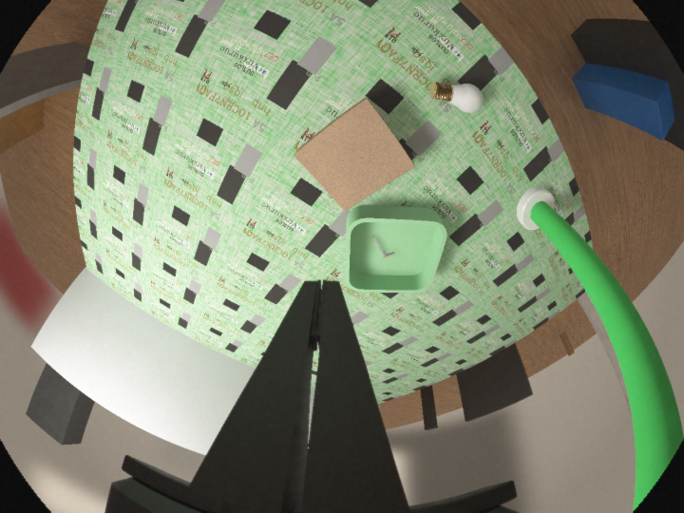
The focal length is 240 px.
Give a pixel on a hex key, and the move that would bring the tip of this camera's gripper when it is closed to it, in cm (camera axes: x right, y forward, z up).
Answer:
(381, 249), offset (8.2, 32.8, 2.8)

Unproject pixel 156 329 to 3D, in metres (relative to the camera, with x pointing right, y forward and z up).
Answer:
(-0.675, 0.667, -0.264)

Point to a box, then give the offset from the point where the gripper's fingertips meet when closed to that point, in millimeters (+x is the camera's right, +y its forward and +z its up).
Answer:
(354,155), offset (26, 182, 145)

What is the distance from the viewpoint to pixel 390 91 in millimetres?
275

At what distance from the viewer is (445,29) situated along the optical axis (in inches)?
8.01

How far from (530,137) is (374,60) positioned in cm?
28.4

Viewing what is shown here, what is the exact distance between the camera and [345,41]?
0.756 feet

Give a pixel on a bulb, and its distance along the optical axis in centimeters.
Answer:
[458, 95], 23.9 centimeters

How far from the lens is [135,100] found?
0.831ft

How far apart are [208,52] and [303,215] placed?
1.060 ft

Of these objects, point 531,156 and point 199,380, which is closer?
point 531,156

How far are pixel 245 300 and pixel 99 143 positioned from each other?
21.16 inches

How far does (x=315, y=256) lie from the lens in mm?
469

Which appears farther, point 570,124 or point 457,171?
point 570,124

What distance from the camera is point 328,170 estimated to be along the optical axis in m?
0.308

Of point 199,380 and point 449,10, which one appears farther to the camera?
point 199,380

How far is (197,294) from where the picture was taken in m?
0.570

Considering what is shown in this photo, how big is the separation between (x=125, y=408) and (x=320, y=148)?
2.965 feet

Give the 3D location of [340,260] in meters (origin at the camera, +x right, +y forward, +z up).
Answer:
(-0.003, 0.472, -0.008)

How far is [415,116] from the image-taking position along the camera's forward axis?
0.967 ft
